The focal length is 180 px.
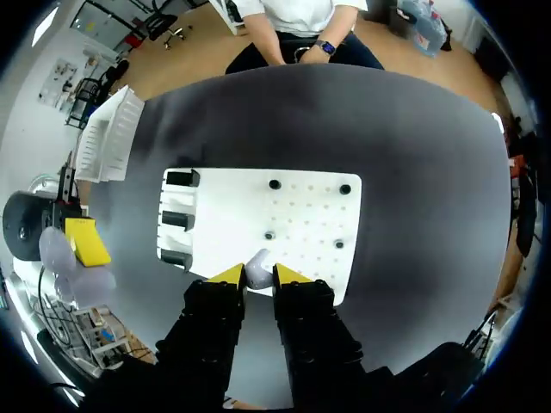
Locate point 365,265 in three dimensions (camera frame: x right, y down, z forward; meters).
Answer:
(0.118, 0.076, 0.183)

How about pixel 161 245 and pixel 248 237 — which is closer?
pixel 248 237

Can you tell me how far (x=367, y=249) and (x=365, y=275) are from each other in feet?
0.106

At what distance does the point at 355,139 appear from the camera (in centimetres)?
19.6

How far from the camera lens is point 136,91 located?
172.3 cm

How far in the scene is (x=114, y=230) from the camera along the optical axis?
1.119ft

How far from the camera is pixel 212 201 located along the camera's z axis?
241mm

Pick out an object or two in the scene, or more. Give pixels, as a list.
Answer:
- small pale earbud (256,264)

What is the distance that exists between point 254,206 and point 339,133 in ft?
0.462

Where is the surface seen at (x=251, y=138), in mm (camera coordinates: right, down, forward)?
(-19, -86, 239)

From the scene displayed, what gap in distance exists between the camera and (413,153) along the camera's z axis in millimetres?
170

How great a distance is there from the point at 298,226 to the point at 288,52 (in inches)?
24.21

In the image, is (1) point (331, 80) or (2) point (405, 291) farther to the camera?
(1) point (331, 80)

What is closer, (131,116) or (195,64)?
(131,116)

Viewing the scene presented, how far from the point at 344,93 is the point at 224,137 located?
18.6 cm

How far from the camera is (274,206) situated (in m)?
0.215

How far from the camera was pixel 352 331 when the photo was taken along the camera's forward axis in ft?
0.578

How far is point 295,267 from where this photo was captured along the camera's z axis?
0.202 m
